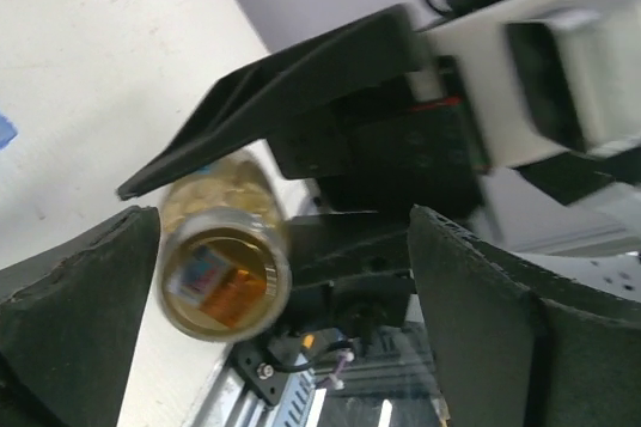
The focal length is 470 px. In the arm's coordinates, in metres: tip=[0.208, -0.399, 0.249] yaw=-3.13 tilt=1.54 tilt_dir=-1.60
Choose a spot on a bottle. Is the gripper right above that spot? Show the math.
Bottle: at (224, 275)
Spot straight below the gripper: (275, 219)
Gap right in the image ≈ -0.009 m
Gap up in the image ≈ -0.020 m
Image right, in the arm's axes = (cos(yaw), sin(yaw)) = (cos(-3.13), sin(-3.13)) = (-1.000, -0.012)
Image up, in the arm's axes = (-sin(yaw), cos(yaw)) = (0.012, -1.000)
Move = gap right · image right + gap up · image up = -0.009 · (-1.000, -0.012) + (-0.020) · (0.012, -1.000) = (0.009, 0.020) m
New position = tip + move = (0.208, -0.399) + (0.009, 0.020) = (0.217, -0.379) m
Distance to move = √(0.009² + 0.020²) = 0.022 m
Lined up (within 0.02 m)? 0.022 ≥ 0.02, so no
